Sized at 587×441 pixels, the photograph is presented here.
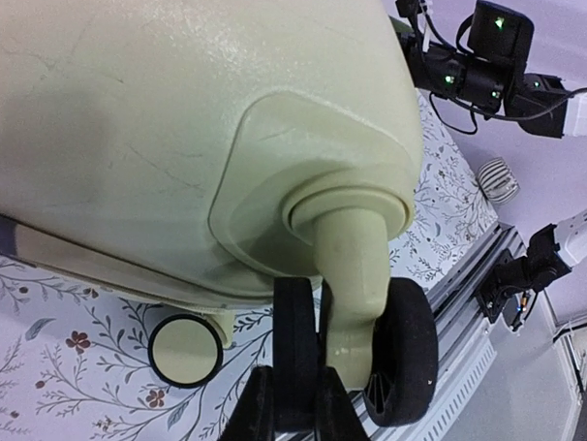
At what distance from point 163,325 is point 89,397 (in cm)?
9.9

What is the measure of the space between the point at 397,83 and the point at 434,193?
48.5 centimetres

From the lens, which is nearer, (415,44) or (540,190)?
(415,44)

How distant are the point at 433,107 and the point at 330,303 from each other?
736 millimetres

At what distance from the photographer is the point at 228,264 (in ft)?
0.404

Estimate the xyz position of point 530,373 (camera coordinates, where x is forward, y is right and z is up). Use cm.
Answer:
(48.4, 46.3, -30.2)

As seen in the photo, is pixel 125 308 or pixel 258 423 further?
pixel 125 308

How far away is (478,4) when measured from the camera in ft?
0.862

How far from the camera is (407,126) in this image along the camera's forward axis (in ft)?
0.329

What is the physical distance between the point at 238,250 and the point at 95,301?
19.6cm

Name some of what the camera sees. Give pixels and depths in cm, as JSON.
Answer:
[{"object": "pale yellow-green luggage", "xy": [179, 131], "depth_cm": 8.0}]

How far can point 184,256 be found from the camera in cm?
11.6

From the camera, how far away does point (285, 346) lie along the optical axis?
0.083m

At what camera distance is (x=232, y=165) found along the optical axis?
89 millimetres

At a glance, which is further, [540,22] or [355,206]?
[540,22]

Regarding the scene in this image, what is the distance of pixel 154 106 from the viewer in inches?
2.96

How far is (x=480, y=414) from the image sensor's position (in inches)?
15.00

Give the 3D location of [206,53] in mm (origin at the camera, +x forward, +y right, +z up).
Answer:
(72, -21, 41)
